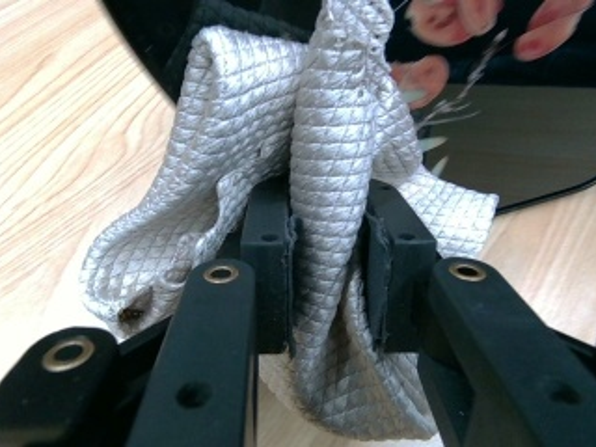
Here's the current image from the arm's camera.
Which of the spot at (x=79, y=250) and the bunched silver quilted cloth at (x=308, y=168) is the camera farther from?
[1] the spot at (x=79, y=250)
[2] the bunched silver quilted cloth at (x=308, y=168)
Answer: 1
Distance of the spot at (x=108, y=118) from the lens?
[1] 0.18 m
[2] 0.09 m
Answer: 1
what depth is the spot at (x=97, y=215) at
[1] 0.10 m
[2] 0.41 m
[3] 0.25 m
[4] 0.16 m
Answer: 4
